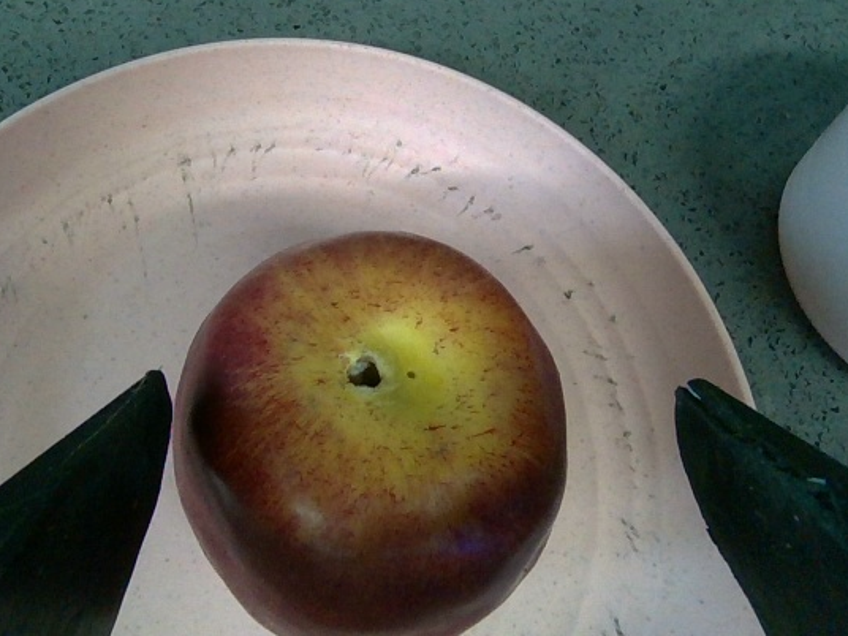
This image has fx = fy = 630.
Taken left-right from the claw, the plate at (64,241) is located 9.2 centimetres to the left.
For the tool tip to get to the apple at (372,494), move it 0.7 centimetres to the left, 0.5 centimetres down and 1.5 centimetres back.
The remaining forward travel before the fingers are even with the plate at (64,241) is 7.7 centimetres.
